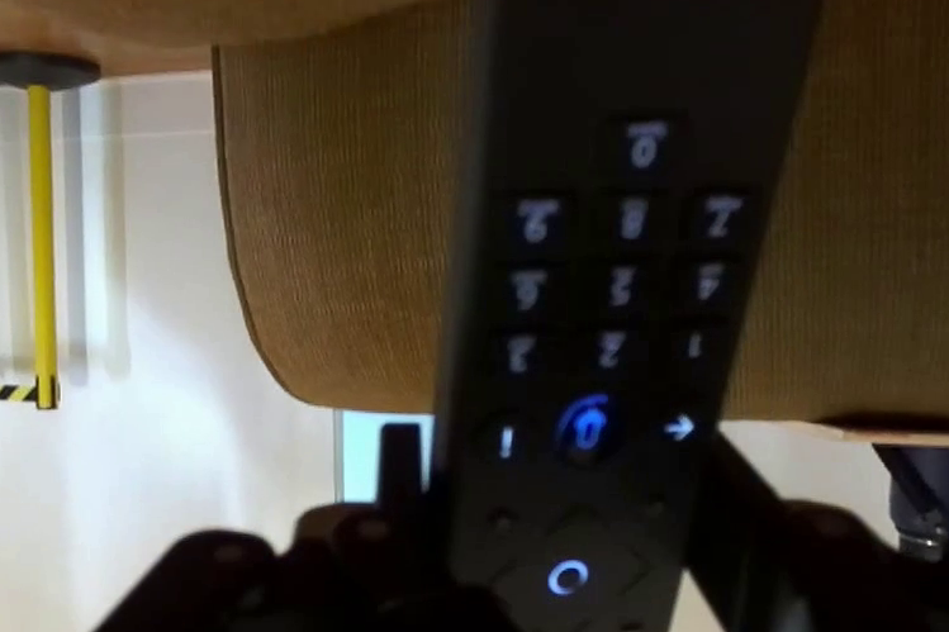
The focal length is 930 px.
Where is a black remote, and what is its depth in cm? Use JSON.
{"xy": [644, 31], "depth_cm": 11.6}
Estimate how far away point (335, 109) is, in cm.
56.5
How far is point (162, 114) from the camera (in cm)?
262.0
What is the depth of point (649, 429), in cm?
14.1
